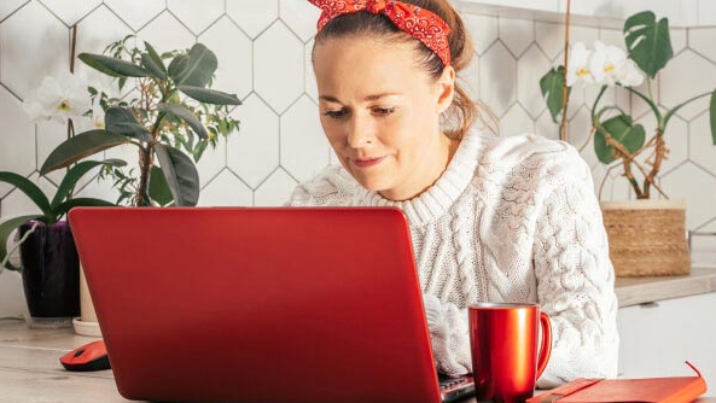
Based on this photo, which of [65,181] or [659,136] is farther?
[659,136]

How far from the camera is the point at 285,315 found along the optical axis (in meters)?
0.99

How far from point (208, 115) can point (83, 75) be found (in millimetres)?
239

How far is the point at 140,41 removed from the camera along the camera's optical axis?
7.05 ft

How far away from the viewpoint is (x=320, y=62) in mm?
1474

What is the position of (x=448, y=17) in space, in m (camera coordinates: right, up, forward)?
(0.14, 0.28, 1.61)

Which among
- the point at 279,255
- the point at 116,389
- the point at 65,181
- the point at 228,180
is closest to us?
the point at 279,255

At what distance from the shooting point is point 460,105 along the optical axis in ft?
5.81

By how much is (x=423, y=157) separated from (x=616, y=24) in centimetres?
148

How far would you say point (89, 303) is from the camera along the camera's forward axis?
1.80 meters

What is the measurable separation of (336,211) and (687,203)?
2172mm

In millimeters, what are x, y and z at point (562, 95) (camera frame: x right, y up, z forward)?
(521, 270, 2759)

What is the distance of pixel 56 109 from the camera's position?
1884mm

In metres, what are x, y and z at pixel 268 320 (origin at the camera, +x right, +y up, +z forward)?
(-0.08, -0.11, 1.00)

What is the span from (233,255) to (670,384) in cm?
43

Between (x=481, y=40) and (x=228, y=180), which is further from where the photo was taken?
(x=481, y=40)

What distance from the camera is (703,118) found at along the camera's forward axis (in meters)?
2.89

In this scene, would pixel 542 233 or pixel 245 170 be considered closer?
pixel 542 233

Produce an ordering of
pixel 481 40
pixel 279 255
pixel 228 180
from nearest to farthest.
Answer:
1. pixel 279 255
2. pixel 228 180
3. pixel 481 40

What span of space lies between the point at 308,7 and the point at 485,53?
1.81 ft

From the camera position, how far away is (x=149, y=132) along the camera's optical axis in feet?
5.86

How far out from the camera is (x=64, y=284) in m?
1.90

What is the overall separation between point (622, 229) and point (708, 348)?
33cm
